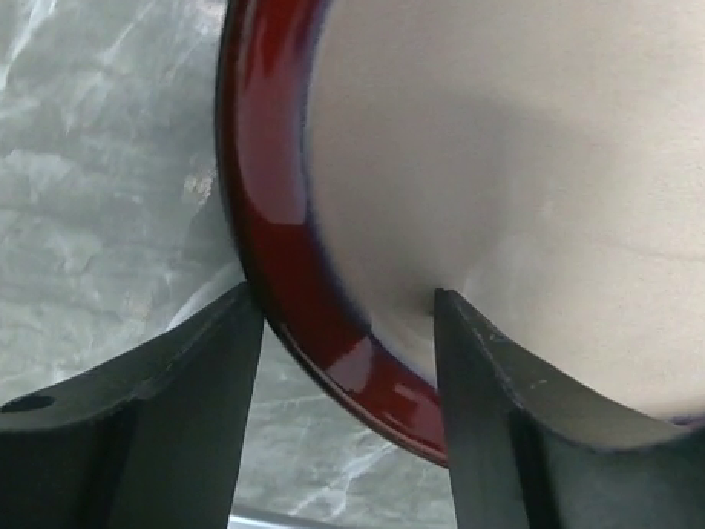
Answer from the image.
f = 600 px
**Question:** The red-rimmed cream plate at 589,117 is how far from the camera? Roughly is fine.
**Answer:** 129 mm

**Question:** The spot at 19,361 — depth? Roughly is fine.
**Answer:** 183 mm

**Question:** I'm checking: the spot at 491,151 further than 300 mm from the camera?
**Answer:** No

